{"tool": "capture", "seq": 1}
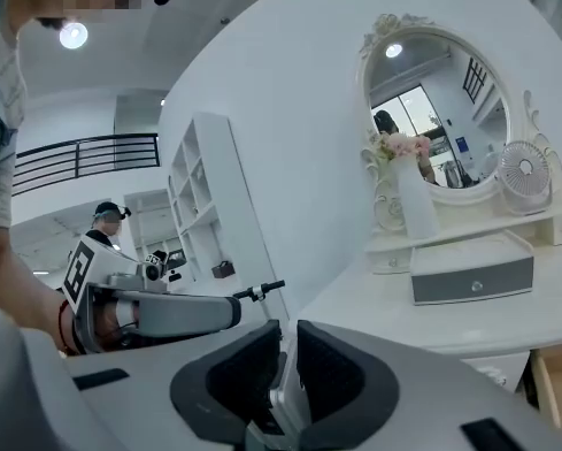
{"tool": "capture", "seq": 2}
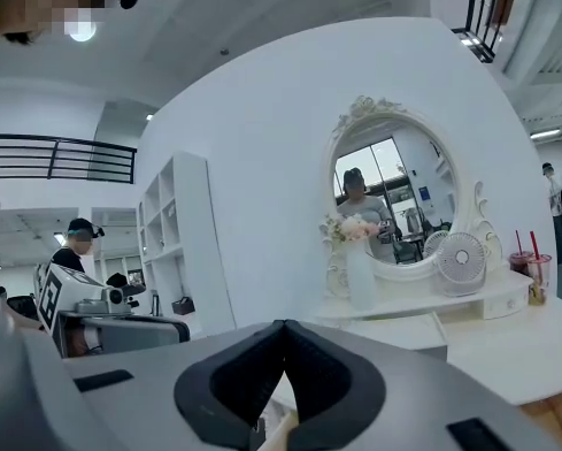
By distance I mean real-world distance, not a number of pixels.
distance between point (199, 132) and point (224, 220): 85 cm
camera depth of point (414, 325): 34 cm
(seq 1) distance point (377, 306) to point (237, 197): 93 cm
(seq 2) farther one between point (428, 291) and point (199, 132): point (199, 132)
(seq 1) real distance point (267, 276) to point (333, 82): 108 cm
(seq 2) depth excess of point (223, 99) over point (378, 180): 52 cm
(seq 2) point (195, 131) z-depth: 135 cm
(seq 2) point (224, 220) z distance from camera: 109 cm
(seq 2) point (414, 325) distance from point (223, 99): 168 cm
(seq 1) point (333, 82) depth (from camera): 61 cm
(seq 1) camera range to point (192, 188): 113 cm
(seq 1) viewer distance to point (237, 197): 105 cm
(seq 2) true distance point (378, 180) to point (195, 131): 148 cm
